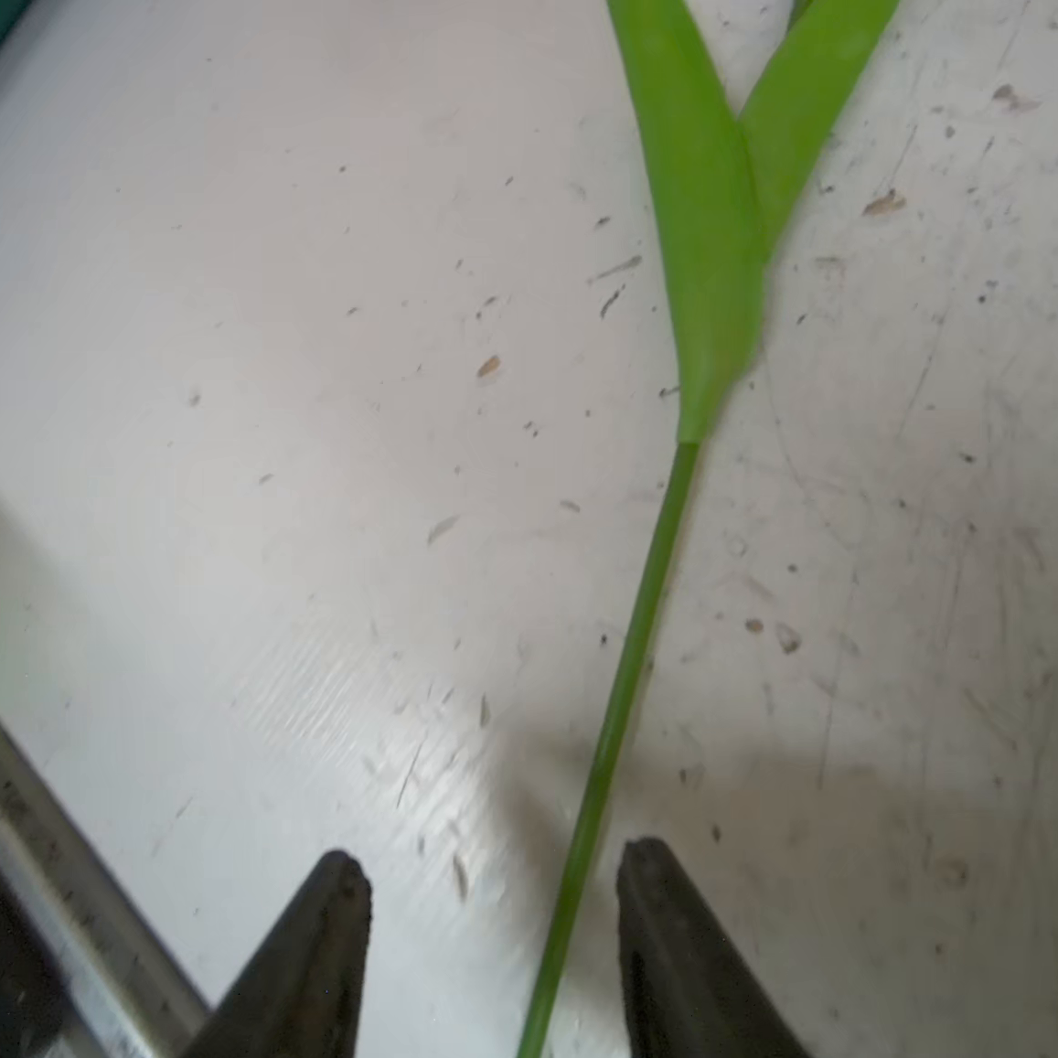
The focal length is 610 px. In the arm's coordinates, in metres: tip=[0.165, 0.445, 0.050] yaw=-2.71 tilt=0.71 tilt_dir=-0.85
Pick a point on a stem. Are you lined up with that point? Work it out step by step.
Stem: at (580, 859)
Where the gripper would land if lowered vertically: (528, 827)
Error right in the picture ≈ 0.010 m
Error up in the picture ≈ -0.006 m
Picture right, in the arm's axes = (cos(yaw), sin(yaw)) = (cos(-2.71), sin(-2.71)) = (-0.908, -0.418)
Picture up, in the arm's axes = (-sin(yaw), cos(yaw)) = (0.418, -0.908)
Move = error right × picture right + error up × picture up = 0.010 × (-0.908, -0.418) + (-0.006) × (0.418, -0.908) = (-0.012, 0.001) m
Target = tip + move = (0.165, 0.445) + (-0.012, 0.001) = (0.153, 0.446) m
Distance to move = √((-0.012)² + 0.001²) = 0.012 m
Lined up (within 0.02 m)? 0.012 < 0.02, so yes
